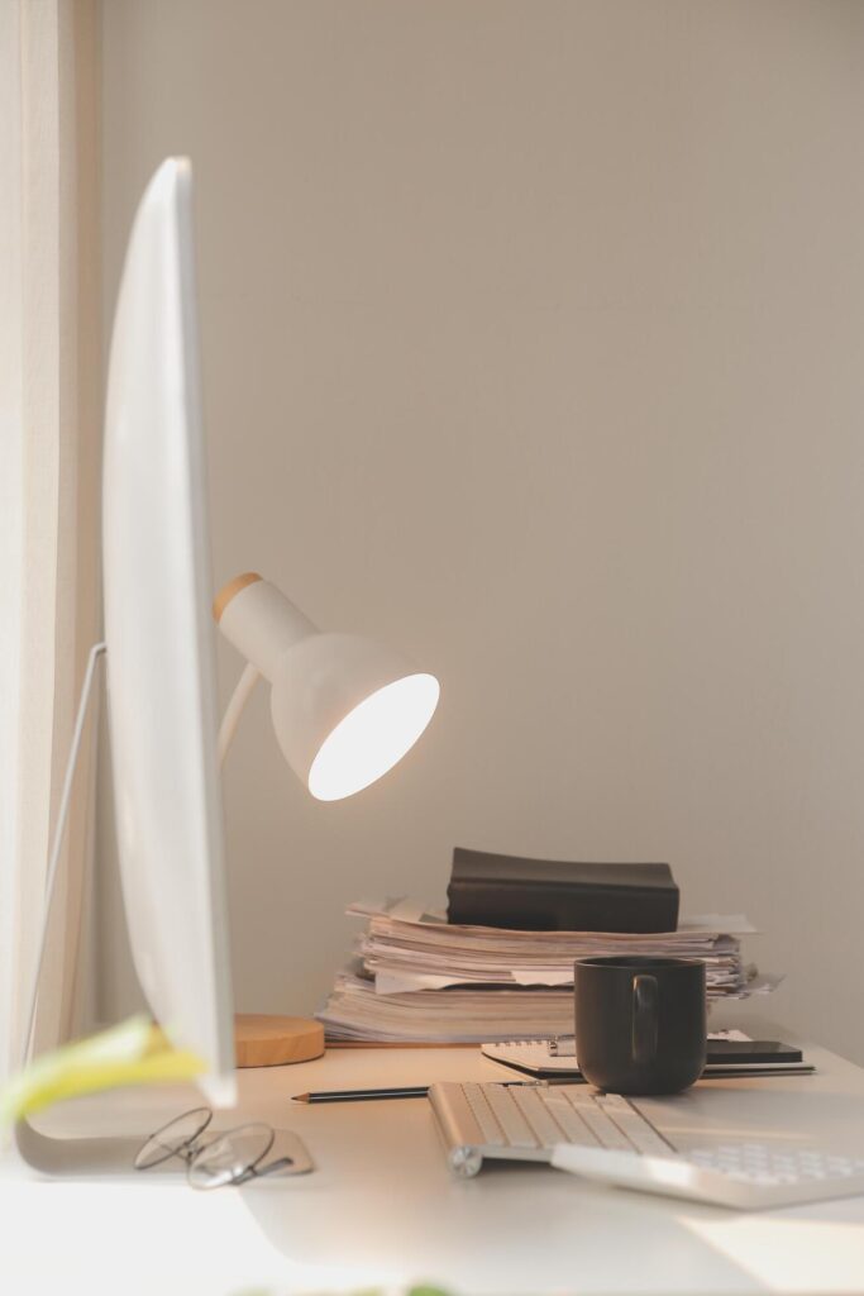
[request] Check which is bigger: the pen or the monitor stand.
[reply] The monitor stand.
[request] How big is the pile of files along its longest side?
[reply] 0.29 m.
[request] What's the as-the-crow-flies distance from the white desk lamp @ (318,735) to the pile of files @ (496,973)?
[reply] 0.28 m.
